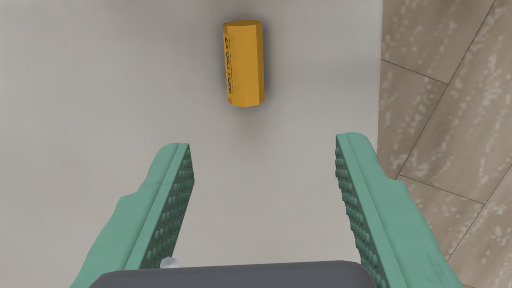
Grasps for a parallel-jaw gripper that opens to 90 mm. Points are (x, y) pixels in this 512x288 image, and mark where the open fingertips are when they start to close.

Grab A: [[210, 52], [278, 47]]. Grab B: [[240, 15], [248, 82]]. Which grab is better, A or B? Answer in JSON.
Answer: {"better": "A", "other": "finger_hits_object"}

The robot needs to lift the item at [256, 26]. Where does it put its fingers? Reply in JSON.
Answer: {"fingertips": [[211, 61], [278, 60]]}

